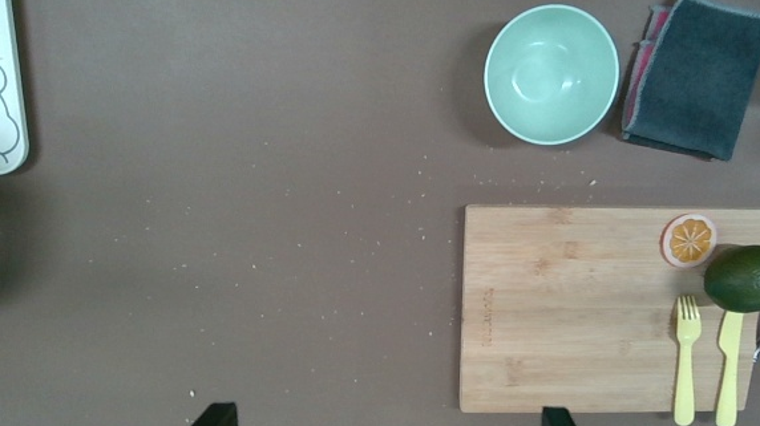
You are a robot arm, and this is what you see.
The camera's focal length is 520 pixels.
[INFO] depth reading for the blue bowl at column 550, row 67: 48.6 cm
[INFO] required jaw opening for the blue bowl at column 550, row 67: 11.9 cm
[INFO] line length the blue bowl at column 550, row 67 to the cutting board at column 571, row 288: 22.7 cm
